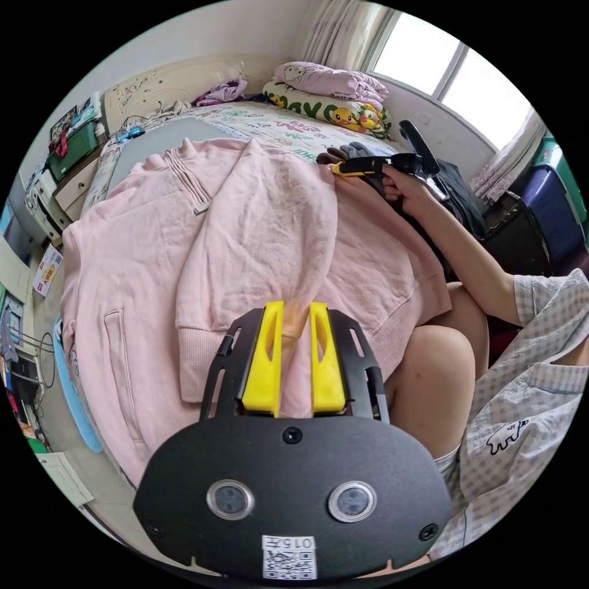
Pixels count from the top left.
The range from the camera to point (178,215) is 23.7 cm.
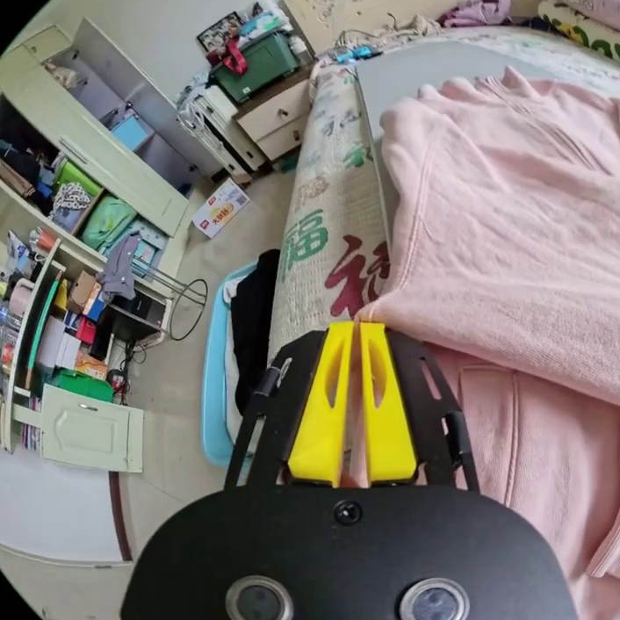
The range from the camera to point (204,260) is 170.0 cm.
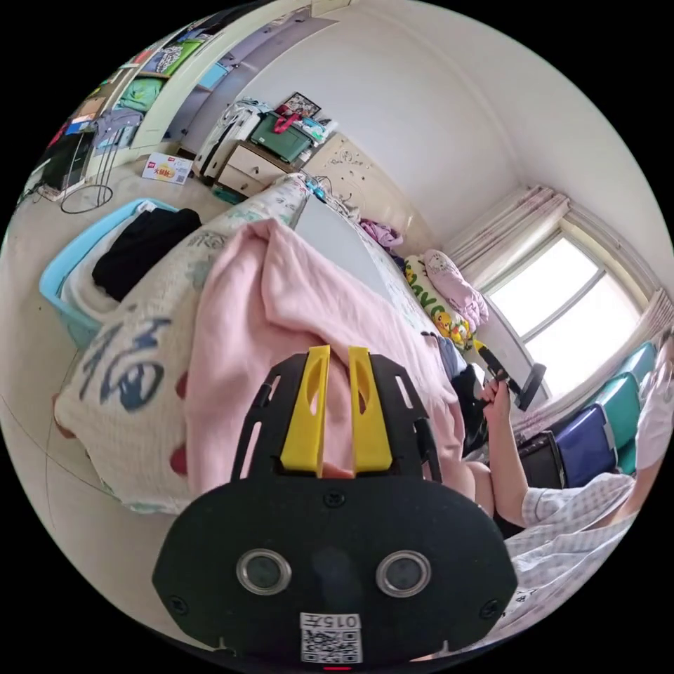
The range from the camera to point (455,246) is 223.3 cm.
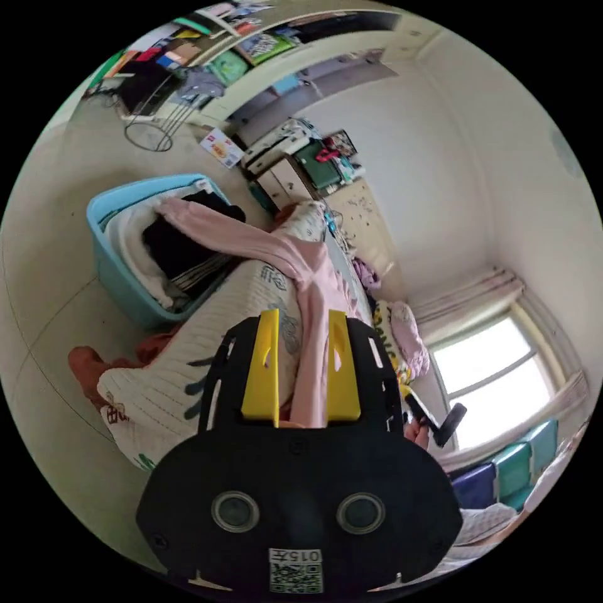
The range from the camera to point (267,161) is 142.1 cm.
